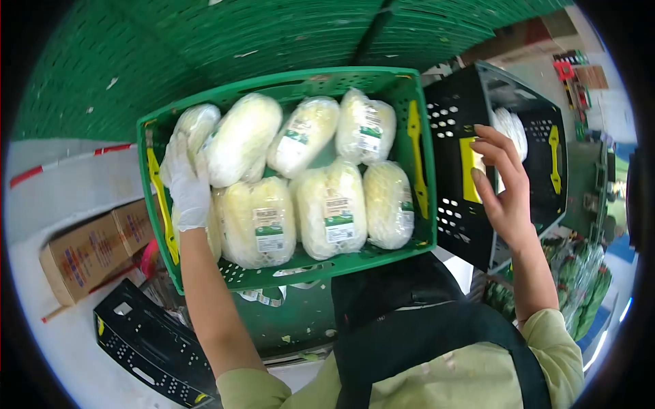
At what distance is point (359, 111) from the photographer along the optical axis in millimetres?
468

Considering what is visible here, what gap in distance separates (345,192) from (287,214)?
129 millimetres

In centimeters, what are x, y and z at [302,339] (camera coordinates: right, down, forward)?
(-17.0, 107.7, 136.3)

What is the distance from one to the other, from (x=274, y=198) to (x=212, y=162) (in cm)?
14.3

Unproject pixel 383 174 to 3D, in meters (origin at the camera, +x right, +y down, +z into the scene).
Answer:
(0.123, -0.054, 0.427)

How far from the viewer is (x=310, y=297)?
1282 mm

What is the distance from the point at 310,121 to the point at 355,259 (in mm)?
323

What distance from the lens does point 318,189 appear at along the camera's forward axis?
392 millimetres

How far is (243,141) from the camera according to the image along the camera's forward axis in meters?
0.331

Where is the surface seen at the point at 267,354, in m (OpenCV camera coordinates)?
(-0.473, 1.292, 1.360)

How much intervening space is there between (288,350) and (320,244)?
154.8 centimetres

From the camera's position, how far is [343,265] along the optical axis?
1.414 feet

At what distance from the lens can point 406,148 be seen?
1.565ft

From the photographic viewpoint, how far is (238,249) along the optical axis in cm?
39.4

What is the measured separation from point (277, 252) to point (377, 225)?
0.213 m

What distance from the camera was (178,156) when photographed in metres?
0.313

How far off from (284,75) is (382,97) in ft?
1.008

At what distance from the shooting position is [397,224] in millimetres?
394
